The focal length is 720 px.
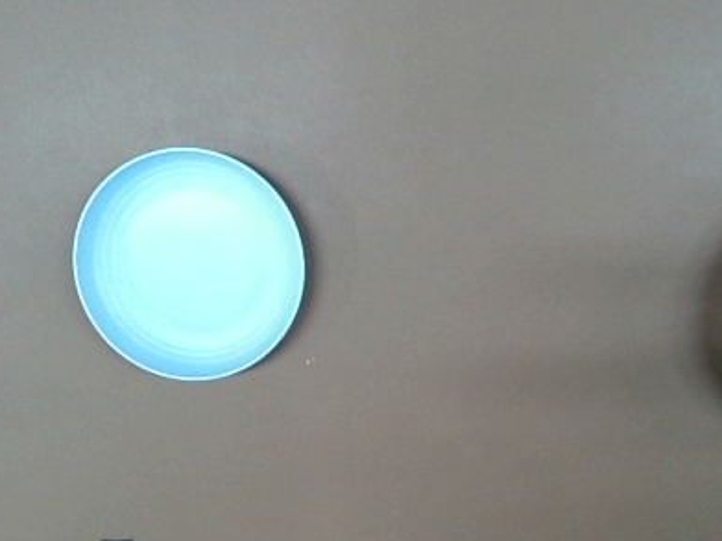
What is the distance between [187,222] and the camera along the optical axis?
63.6cm

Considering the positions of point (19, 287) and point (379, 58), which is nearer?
point (379, 58)

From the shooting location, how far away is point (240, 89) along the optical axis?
62.3 cm

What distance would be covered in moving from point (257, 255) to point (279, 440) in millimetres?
172

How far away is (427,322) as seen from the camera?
0.634m

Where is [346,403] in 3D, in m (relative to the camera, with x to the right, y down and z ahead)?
(-0.013, 0.122, 0.648)

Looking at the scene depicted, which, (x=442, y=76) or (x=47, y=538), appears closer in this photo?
(x=442, y=76)

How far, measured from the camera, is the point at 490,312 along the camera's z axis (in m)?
0.629

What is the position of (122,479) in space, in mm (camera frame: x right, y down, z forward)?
(-225, 198, 674)

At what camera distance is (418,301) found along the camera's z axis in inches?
24.90

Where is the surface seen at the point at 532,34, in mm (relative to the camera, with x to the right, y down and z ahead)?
(143, -195, 599)

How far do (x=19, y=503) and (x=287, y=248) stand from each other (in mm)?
365

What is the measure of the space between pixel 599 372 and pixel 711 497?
0.163 metres

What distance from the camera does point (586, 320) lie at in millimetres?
623

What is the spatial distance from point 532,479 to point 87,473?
0.419m

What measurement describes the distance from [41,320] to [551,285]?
0.460 m

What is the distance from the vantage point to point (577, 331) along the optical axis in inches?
24.60

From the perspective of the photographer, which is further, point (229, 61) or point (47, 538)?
point (47, 538)

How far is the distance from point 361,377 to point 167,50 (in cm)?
32.6

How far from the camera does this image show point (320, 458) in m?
0.657

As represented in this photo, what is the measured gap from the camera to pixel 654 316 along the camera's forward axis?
618mm
